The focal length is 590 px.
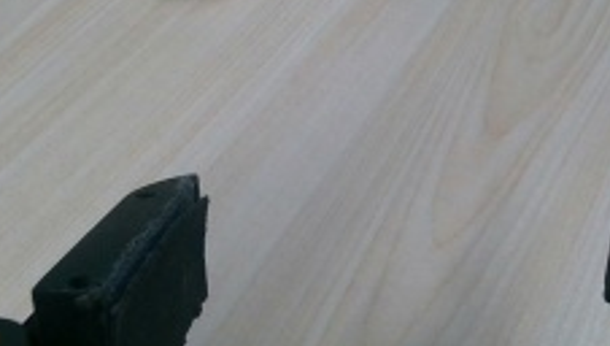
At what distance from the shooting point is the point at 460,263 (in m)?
0.156

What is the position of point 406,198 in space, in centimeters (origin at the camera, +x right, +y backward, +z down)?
(3.0, -16.8, 0.7)

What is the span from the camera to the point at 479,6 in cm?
21.2

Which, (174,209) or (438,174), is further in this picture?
(438,174)

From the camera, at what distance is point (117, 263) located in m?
0.073

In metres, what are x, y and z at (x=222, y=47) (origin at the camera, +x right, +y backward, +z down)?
(-0.027, -0.203, -0.043)

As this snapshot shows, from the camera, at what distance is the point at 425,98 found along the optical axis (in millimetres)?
188

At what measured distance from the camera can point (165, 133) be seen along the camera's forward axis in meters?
0.183

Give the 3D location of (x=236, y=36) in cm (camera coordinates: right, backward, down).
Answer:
(-2.3, -20.5, -4.7)

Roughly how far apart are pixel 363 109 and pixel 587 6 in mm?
100

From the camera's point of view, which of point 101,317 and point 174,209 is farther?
point 174,209

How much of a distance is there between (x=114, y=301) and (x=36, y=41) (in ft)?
0.541

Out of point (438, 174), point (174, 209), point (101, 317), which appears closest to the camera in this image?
point (101, 317)

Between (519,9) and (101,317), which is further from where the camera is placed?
(519,9)

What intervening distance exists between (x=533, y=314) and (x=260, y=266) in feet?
0.239

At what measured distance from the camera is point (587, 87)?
0.190 m

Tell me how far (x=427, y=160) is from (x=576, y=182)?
0.045m

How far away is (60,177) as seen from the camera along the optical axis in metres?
0.175

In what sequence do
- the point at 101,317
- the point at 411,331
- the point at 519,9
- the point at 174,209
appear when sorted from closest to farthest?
the point at 101,317 → the point at 174,209 → the point at 411,331 → the point at 519,9

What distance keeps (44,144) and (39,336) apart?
0.125 m

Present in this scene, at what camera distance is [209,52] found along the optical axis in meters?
0.202

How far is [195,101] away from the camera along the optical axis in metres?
0.190

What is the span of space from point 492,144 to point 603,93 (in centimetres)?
4.6
